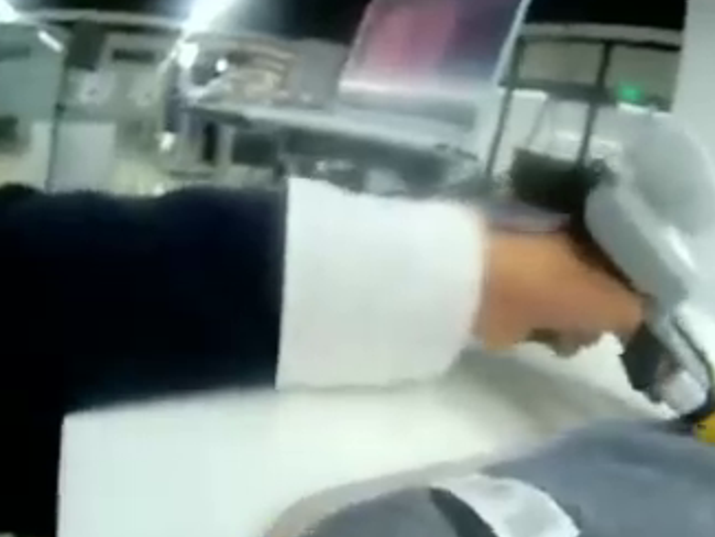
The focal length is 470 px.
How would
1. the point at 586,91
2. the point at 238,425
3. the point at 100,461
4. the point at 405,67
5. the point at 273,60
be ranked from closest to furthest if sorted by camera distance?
the point at 100,461 < the point at 238,425 < the point at 405,67 < the point at 586,91 < the point at 273,60

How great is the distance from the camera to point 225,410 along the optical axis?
0.177 m

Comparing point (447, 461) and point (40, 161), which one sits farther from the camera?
point (40, 161)

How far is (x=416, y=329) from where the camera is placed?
0.202m

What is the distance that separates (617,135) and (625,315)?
3.664 metres

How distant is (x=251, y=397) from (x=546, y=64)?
4435mm

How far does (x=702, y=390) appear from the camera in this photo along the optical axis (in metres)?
0.222

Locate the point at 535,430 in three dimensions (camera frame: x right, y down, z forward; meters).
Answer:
(0.094, 0.081, 0.220)

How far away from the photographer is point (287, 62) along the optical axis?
13.870 feet

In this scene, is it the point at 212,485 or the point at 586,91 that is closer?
the point at 212,485

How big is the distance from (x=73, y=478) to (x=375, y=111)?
58.2 cm

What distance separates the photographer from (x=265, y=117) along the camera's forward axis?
0.360 metres

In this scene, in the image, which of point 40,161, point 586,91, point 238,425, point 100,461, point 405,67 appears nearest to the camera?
point 100,461

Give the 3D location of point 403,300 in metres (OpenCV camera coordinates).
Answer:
(0.019, 0.013, 0.195)

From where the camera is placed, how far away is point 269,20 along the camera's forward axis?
4068 millimetres

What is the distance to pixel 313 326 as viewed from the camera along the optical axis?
187mm

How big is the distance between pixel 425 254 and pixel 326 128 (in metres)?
0.230

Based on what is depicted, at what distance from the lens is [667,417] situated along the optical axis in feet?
0.871

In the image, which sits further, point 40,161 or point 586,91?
point 586,91

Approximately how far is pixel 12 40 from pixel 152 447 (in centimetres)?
547.6

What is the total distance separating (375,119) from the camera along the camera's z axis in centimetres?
61.0

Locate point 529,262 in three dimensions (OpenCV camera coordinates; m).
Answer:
(0.083, -0.004, 0.217)

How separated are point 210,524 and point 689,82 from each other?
119.47 inches
